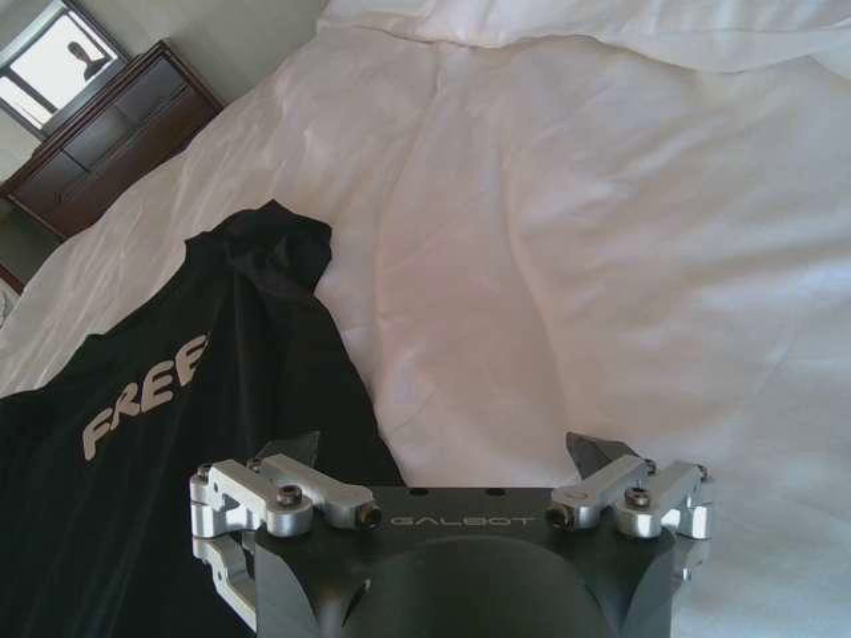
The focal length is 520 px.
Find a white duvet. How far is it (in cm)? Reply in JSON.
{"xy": [583, 200], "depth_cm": 31.4}
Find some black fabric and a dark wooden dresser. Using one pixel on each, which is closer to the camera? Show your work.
Black fabric: at (99, 564), depth ≈ 36.6 cm
Dark wooden dresser: at (154, 105), depth ≈ 264.2 cm
Compare the depths: 36.6 < 264.2
Closer to the camera: black fabric
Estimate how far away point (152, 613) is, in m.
0.287
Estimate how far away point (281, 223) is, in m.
0.480
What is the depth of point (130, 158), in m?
2.721
